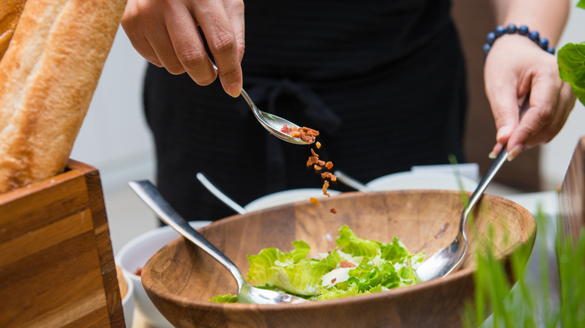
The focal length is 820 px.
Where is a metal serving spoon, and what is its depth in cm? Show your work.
Location: (206, 246)
Opposite edges: (130, 182), (302, 302)
Size in the image = √((302 - 130)² + (302 - 182)²) = 210 px
Actual size ≈ 17.2 cm
Distance = focal length · actual size / size in the image = 820 · 17.2 / 210 = 67.2 cm
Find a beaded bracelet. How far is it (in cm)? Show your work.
Location: (520, 32)
Opposite edges: (487, 34), (547, 40)
Size in the image = √((547 - 487)² + (40 - 34)²) = 60 px
Actual size ≈ 6.8 cm
Distance = focal length · actual size / size in the image = 820 · 6.8 / 60 = 92.9 cm
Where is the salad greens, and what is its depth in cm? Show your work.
Location: (334, 269)
Opposite edges: (214, 299), (422, 260)
Size in the image = √((422 - 214)² + (299 - 260)²) = 212 px
Actual size ≈ 17.2 cm
Distance = focal length · actual size / size in the image = 820 · 17.2 / 212 = 66.5 cm
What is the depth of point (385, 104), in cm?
109.8
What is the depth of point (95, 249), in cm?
56.0
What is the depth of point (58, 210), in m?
0.537
